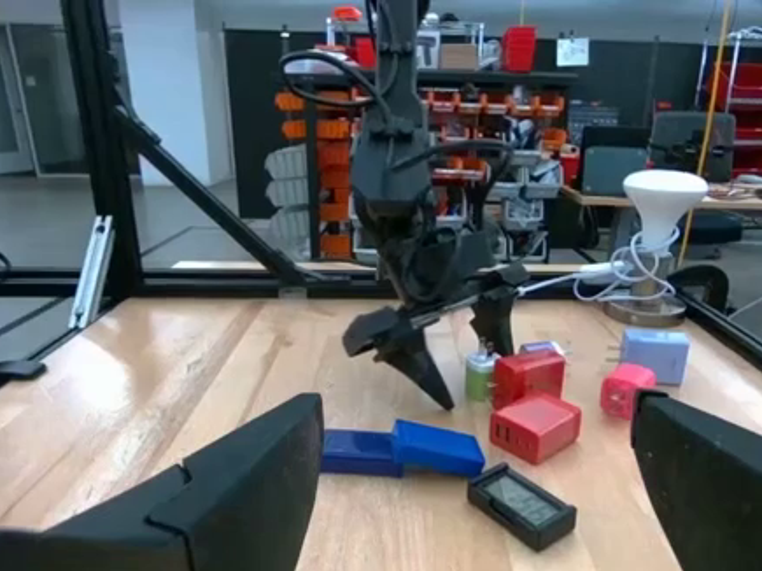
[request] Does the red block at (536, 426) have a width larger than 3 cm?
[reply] Yes.
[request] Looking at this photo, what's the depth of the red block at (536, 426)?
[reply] 40.9 cm.
